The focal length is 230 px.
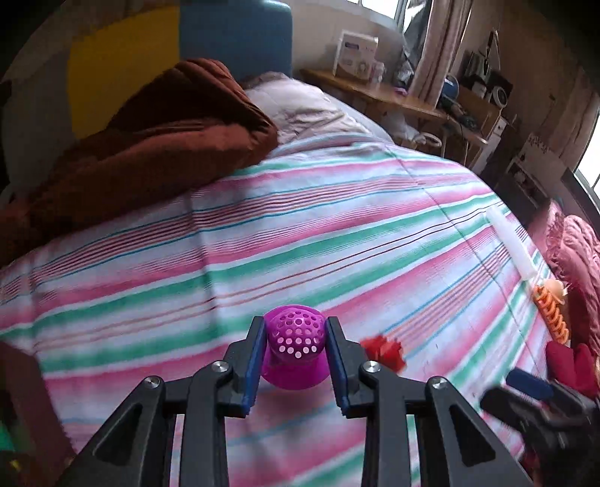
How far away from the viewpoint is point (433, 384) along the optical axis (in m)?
0.06

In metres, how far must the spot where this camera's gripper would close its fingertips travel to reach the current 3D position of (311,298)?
0.06

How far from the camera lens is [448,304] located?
0.20 m

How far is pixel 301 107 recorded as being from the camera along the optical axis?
1.282 ft

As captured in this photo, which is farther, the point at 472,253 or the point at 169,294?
the point at 472,253

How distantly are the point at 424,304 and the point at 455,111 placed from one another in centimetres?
155.7

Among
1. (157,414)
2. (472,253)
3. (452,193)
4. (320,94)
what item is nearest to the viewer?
(157,414)

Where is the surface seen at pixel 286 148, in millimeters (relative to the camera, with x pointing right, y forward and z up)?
(-14, 328, 177)

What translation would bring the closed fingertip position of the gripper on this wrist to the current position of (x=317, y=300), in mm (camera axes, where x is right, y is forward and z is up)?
(19, 60, 3)

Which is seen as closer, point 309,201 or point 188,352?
point 188,352

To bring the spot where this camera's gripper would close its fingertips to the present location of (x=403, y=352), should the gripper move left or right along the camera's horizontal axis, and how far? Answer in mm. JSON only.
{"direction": "right", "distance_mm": 93}

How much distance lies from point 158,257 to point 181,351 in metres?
0.09

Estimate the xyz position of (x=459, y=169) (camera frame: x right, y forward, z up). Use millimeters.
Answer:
(390, 415, 222)

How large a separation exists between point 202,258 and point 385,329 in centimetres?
17.2

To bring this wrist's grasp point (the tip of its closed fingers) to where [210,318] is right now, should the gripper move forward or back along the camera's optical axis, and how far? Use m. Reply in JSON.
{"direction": "forward", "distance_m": 0.037}

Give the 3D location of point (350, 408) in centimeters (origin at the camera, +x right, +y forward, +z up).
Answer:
(1.8, 6.3, -4.8)

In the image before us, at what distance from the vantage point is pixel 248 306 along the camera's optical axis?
0.584 feet

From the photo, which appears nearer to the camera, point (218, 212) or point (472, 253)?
point (218, 212)

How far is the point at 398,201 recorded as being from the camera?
28.5cm

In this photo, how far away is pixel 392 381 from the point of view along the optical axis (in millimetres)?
68

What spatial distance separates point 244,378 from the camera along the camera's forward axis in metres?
0.07

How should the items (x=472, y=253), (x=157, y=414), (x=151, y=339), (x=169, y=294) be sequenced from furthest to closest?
1. (x=472, y=253)
2. (x=169, y=294)
3. (x=151, y=339)
4. (x=157, y=414)

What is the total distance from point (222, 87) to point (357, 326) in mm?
327

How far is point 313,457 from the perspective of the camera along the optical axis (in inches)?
4.65

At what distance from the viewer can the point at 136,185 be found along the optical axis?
0.20m

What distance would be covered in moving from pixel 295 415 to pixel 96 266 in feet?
0.75

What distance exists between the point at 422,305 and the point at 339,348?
0.15m
